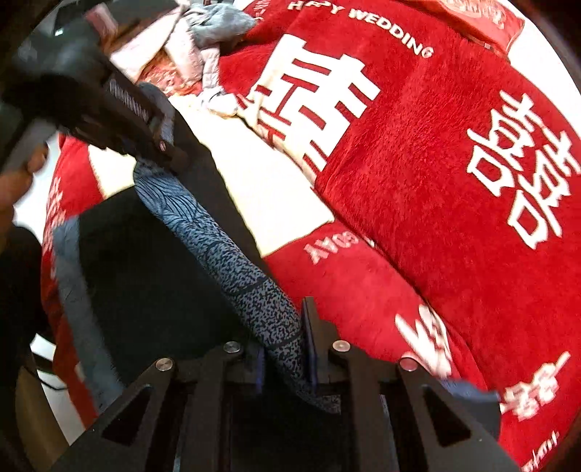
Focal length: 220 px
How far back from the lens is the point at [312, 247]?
Relative to the camera, the point at [312, 247] sits at a depth of 13.5 inches.
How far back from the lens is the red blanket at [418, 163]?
Relative to the camera, the red blanket at [418, 163] sits at a depth of 11.7 inches.
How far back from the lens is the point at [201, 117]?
Relative to the camera, the point at [201, 117] sits at a depth of 17.8 inches.
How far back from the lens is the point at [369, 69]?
Relative to the camera, the point at [369, 69] sits at a depth of 12.0 inches.
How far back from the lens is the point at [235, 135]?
Relative to the camera, the point at [235, 135] sits at a depth of 17.9 inches.
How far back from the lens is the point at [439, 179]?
Relative to the camera, the point at [439, 179] sits at a depth of 10.9 inches.
